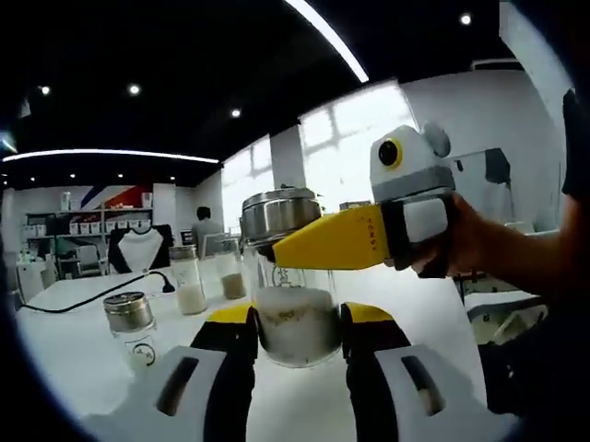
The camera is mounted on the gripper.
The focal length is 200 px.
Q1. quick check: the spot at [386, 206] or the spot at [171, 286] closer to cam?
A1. the spot at [386, 206]

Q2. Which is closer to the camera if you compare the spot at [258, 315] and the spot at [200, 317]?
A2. the spot at [258, 315]

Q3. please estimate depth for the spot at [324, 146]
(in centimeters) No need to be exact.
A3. around 268cm

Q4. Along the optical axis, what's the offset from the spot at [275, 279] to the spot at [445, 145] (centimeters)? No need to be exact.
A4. around 4cm

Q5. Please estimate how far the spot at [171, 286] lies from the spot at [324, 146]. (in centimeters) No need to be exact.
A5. around 268cm

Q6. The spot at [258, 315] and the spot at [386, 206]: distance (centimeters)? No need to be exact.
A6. around 8cm

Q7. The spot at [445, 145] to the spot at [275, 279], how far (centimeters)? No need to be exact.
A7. around 18cm

